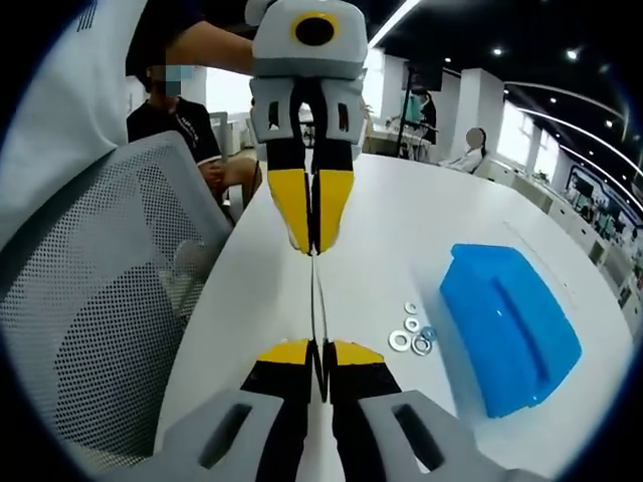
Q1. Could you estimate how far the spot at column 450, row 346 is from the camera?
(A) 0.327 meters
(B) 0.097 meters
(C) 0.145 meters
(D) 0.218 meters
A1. (C)

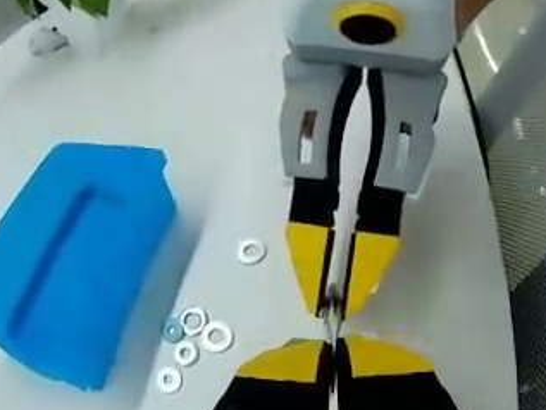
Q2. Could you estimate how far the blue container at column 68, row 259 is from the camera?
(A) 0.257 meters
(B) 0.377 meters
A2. (A)

